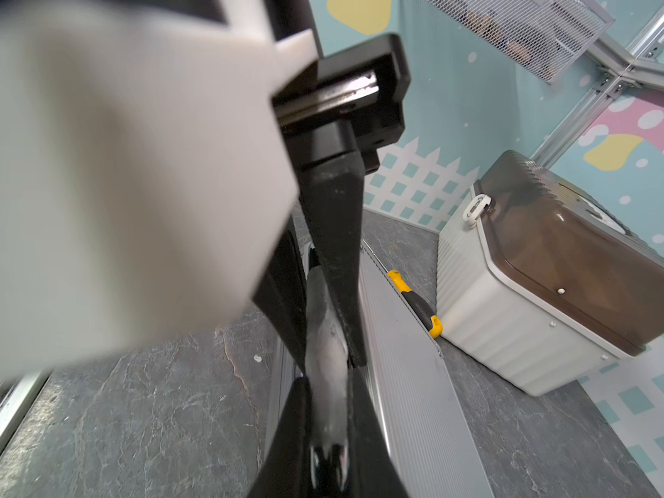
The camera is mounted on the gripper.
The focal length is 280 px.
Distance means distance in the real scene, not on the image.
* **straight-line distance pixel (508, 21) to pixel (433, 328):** 390 mm
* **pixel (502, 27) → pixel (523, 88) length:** 264 mm
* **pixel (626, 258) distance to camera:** 300 mm
